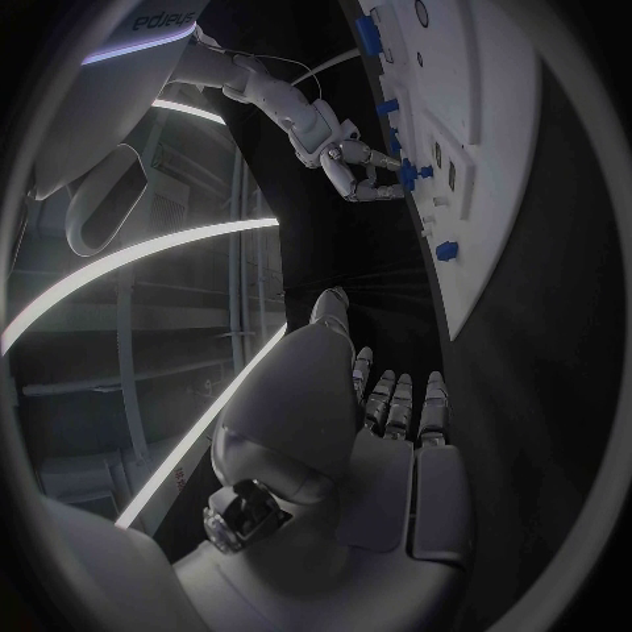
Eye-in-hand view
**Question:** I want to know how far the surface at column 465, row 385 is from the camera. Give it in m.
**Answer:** About 0.175 metres

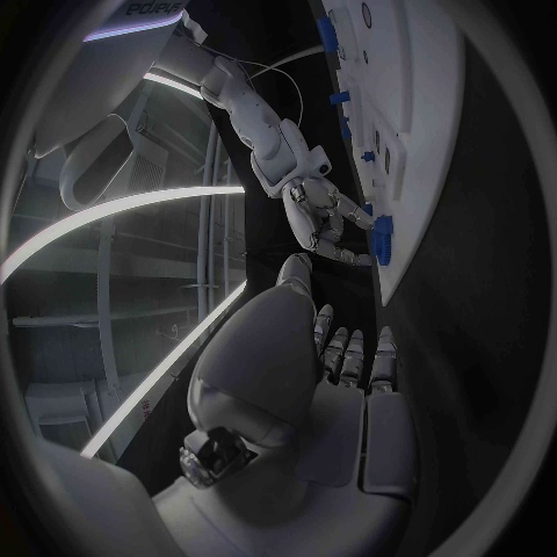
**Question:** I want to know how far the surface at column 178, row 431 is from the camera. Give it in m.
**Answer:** About 0.551 metres

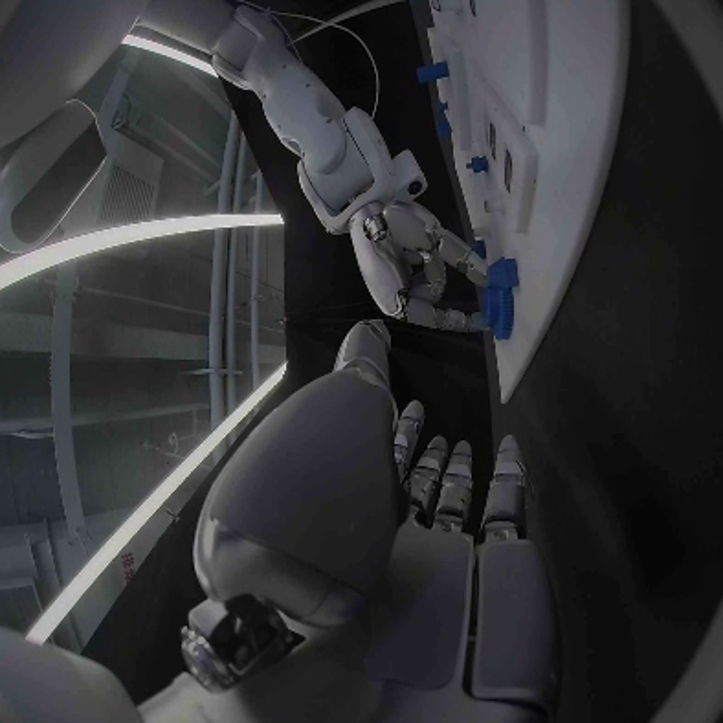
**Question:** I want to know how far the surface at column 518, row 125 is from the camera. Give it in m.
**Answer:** About 0.104 metres

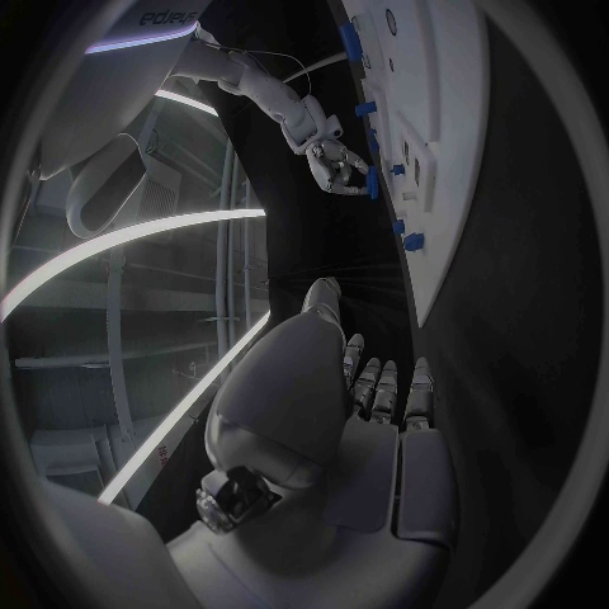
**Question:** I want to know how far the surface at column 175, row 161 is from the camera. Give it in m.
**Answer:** About 1.772 metres

